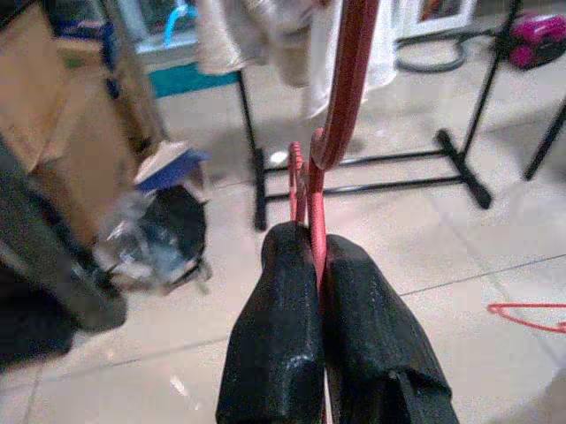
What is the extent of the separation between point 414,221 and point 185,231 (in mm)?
610

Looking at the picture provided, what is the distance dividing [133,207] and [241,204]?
31.2cm

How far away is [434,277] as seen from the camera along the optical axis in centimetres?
86.5

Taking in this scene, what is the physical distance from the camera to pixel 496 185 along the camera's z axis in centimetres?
104.6

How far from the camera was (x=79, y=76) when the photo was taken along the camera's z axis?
0.946 metres

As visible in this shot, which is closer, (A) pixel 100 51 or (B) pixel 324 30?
(B) pixel 324 30

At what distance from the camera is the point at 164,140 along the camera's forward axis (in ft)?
3.562

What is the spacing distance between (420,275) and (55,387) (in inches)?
34.46

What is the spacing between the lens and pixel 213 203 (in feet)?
3.607

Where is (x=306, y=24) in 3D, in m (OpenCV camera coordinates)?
(0.033, -0.398, 0.739)

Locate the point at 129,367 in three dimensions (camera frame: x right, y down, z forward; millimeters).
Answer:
(-360, 341, 792)

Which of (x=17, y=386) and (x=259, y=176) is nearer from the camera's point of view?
(x=17, y=386)

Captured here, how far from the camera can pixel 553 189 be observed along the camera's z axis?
1.017 meters

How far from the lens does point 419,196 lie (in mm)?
1049

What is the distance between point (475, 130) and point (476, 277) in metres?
0.425

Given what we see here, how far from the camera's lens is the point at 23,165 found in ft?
2.178

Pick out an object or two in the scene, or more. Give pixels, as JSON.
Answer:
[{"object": "red hanger", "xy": [311, 190]}]

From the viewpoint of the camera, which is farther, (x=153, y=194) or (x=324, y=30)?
(x=153, y=194)
